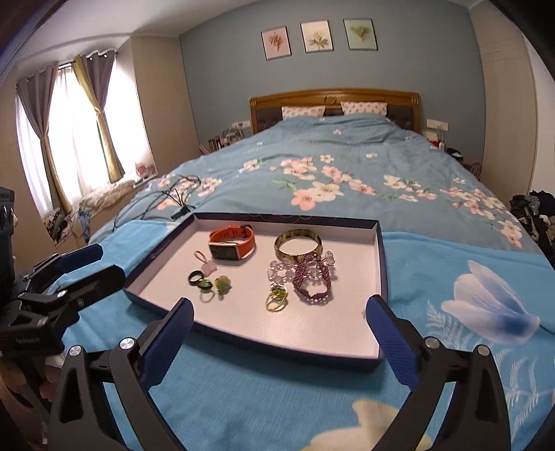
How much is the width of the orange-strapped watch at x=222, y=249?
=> Approximately 2.4 inches.
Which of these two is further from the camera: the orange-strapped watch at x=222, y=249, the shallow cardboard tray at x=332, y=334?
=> The orange-strapped watch.
